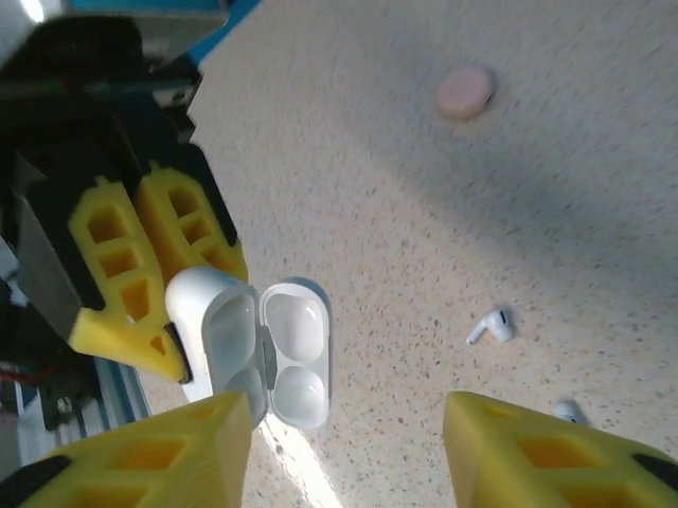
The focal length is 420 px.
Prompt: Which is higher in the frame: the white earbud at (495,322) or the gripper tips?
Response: The white earbud at (495,322).

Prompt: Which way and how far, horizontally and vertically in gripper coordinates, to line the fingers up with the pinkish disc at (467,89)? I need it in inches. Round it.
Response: Right by 4 inches / up by 2 inches.

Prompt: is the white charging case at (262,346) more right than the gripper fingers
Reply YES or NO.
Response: NO.

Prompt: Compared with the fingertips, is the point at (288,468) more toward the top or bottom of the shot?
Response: Bottom.

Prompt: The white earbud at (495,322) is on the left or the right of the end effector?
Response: Right.

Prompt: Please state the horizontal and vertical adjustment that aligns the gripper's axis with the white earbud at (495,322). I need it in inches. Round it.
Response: Right by 4 inches / down by 4 inches.

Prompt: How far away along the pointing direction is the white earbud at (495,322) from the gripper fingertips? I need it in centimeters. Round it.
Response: Approx. 16 centimeters.

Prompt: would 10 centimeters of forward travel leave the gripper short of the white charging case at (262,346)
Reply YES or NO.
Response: NO.

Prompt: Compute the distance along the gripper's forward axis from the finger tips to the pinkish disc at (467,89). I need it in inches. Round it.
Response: Approx. 12 inches.

